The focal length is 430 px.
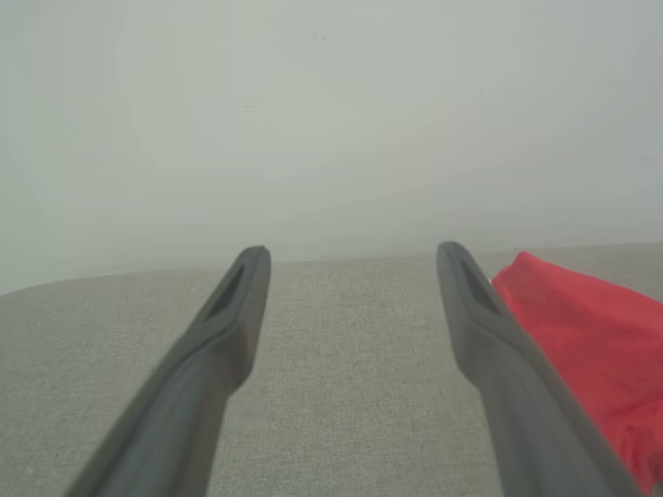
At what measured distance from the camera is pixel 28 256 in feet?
2.307

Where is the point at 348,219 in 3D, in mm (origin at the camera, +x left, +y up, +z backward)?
(-28, 46, -686)

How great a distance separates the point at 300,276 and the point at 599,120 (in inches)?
21.26

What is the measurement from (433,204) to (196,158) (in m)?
0.371

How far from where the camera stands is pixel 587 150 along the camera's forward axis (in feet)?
2.128

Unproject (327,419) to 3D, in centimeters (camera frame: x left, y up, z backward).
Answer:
(0.3, -11.6, -29.2)

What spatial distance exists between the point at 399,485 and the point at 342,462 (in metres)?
0.037

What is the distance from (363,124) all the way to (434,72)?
128 mm

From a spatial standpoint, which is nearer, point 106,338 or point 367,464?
point 367,464

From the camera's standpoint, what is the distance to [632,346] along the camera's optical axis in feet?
0.780

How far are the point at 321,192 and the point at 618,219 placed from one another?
53.1cm

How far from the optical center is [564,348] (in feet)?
0.894

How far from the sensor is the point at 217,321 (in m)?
0.083

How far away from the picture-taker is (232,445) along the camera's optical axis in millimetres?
280

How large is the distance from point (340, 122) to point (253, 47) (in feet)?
0.506

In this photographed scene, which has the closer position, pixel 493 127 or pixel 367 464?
pixel 367 464

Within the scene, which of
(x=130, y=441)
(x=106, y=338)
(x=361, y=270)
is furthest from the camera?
(x=361, y=270)

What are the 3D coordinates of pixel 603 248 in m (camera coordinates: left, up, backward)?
(-0.348, -0.001, -0.509)

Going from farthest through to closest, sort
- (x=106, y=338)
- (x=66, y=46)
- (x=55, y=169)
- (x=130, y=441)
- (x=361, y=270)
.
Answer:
(x=55, y=169) > (x=66, y=46) > (x=361, y=270) > (x=106, y=338) > (x=130, y=441)

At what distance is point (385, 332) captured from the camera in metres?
0.371

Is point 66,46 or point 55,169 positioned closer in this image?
point 66,46

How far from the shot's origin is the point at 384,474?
25.6 centimetres

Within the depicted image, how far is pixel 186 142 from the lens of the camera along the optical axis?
62.7cm
